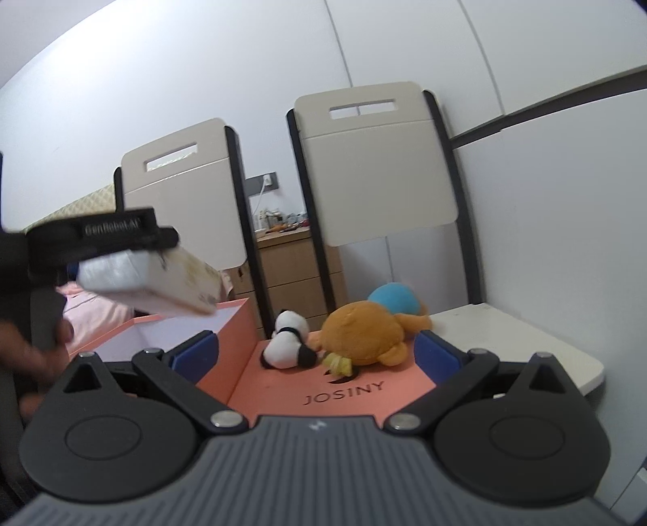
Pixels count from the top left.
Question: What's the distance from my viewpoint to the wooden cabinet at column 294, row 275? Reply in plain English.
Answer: The camera is 107.3 cm from the wooden cabinet at column 294, row 275.

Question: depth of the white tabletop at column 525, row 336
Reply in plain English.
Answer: The white tabletop at column 525, row 336 sits about 39.5 cm away.

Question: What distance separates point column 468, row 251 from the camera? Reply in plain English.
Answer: 58.7 cm or so.

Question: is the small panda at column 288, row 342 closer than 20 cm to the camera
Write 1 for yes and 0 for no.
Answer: 0

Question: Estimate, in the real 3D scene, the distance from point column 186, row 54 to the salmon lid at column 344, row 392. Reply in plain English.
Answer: The distance is about 182.2 cm.

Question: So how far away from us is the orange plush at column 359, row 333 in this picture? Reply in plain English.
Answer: Somewhere near 36.8 cm.

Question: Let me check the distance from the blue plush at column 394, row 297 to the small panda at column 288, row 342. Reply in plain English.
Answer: Approximately 17.6 cm.

